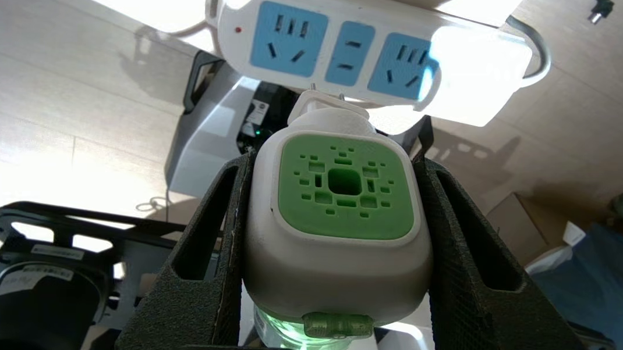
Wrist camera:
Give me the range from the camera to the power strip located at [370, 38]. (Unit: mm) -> 209 mm
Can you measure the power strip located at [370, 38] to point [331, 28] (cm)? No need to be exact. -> 2 cm
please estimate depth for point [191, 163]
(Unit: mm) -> 890 mm
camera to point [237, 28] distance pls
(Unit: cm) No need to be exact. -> 20 cm
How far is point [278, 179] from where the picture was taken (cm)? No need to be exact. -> 11 cm
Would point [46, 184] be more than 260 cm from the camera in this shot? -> no
